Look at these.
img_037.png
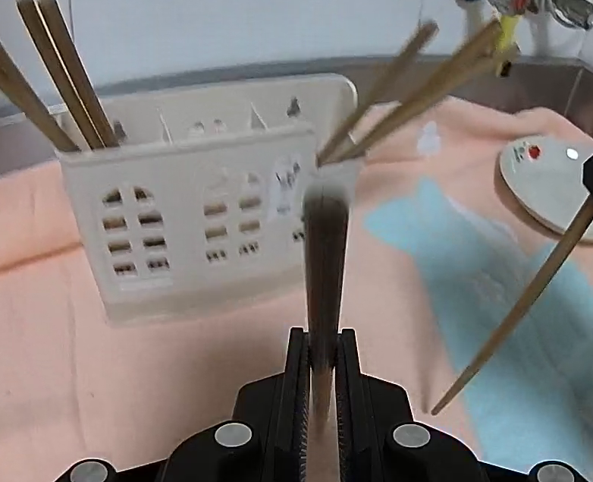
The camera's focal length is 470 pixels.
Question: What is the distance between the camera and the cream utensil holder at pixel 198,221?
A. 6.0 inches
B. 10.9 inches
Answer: B

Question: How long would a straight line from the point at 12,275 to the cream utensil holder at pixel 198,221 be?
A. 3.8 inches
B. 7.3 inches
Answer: B

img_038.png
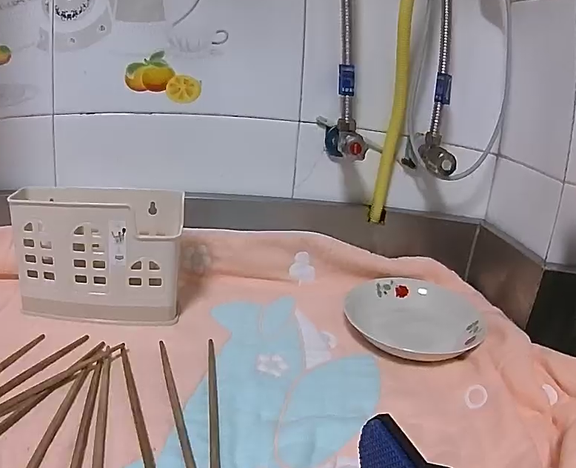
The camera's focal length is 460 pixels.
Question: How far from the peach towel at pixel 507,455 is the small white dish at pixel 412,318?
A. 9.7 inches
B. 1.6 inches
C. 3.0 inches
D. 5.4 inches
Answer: A

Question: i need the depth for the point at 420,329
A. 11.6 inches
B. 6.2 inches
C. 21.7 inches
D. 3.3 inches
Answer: C

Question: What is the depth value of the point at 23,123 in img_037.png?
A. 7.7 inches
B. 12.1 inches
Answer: B

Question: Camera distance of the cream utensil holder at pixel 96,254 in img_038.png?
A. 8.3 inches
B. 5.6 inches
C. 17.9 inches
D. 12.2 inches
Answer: C

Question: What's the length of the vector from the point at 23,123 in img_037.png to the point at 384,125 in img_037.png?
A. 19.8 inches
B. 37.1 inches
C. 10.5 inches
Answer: C

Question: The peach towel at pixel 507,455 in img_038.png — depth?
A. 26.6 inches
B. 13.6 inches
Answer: B

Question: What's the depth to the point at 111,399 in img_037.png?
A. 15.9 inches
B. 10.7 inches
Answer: B

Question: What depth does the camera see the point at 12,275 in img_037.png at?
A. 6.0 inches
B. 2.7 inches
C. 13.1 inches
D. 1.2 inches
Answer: C

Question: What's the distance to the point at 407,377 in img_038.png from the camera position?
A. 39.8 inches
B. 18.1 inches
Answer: B

